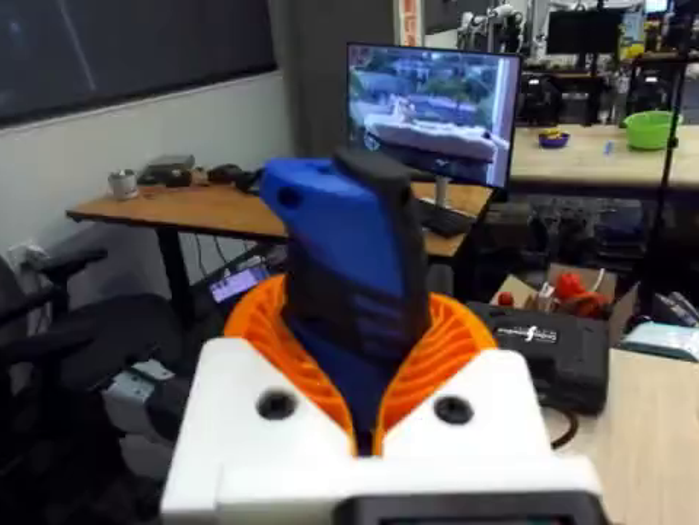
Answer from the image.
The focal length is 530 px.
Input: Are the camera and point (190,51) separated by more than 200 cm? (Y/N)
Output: Y
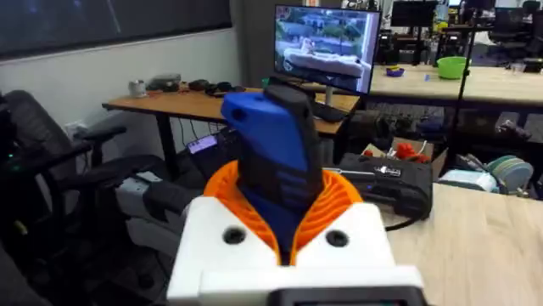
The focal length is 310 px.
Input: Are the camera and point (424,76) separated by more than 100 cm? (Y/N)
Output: Y
